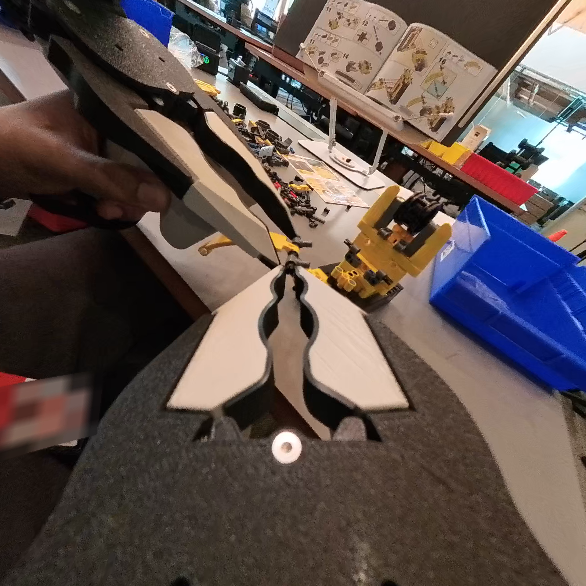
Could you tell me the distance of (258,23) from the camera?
2848 millimetres

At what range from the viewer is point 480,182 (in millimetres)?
1446

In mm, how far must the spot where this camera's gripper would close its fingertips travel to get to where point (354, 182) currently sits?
503

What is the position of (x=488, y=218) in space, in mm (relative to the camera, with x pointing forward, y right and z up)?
(472, 375, 143)

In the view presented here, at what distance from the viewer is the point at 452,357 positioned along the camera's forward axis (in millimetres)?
272

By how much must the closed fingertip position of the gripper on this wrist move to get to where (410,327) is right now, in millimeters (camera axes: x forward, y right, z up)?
(126, 134, -54)

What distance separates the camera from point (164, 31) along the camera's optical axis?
0.528 m

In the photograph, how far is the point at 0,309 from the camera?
8.78 inches

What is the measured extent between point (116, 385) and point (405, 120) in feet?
1.999

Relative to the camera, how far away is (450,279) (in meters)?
0.293

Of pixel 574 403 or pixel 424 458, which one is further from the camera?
pixel 574 403

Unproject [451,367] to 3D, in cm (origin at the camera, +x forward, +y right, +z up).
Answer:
(25.9, 16.8, -7.9)

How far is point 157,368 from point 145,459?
0.086ft

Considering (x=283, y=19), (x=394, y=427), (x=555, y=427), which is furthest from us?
(x=283, y=19)

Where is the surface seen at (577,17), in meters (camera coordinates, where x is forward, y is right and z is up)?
(3.850, 4.461, 4.318)

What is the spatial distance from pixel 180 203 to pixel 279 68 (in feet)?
8.203

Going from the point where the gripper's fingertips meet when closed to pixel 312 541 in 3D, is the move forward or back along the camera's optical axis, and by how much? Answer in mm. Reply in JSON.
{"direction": "back", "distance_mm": 112}

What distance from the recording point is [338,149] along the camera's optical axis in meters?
0.752

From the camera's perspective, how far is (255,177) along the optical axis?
0.563 feet

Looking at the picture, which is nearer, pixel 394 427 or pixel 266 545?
pixel 266 545

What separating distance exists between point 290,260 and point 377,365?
0.100 m

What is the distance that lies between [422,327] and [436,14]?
554 mm

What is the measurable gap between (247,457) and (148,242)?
8.54 inches

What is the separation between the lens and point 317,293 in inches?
4.31

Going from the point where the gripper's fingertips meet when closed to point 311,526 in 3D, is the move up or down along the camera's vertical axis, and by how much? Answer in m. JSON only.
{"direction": "down", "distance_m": 0.054}

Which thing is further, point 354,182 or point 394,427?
point 354,182

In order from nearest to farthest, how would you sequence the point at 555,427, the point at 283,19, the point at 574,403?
1. the point at 555,427
2. the point at 574,403
3. the point at 283,19
